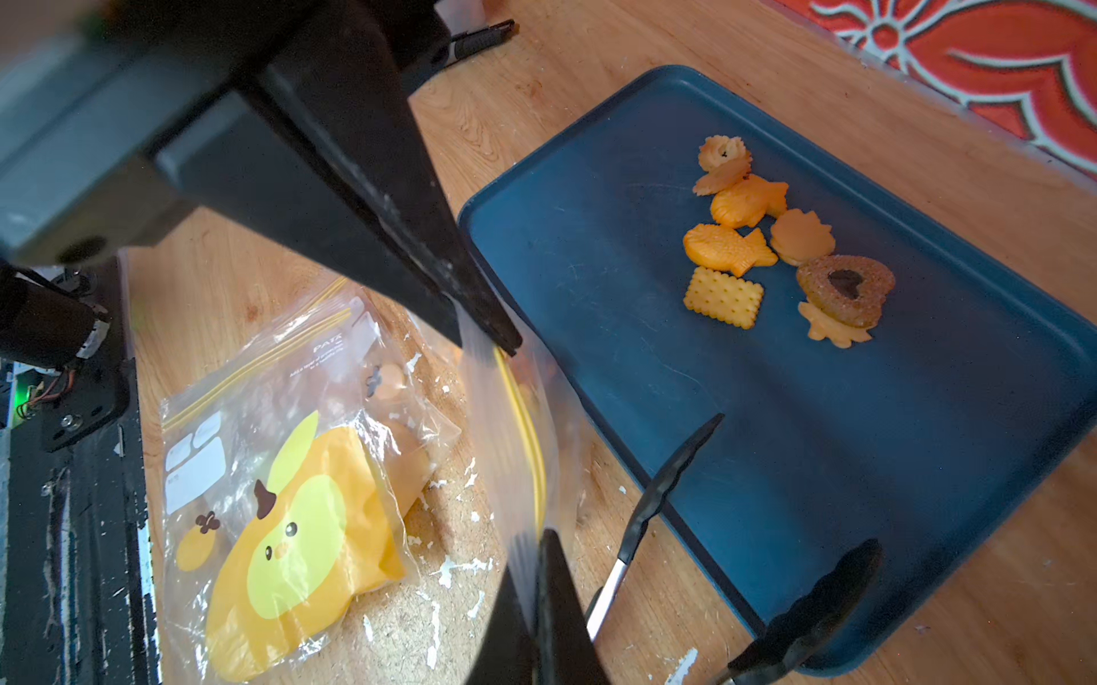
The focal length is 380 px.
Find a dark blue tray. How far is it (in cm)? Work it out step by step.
Position in the image: (683, 415)
Edges: (627, 471), (899, 198)
Size in the image = √((899 − 627)² + (471 − 198)²) = 385 px
True size ≈ 27.6 cm
Distance from the camera = focal length × true size / size in the image = 380 × 27.6 / 385 = 27.2 cm
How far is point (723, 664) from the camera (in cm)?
21.2
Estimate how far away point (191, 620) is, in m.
0.239
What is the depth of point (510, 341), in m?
0.108
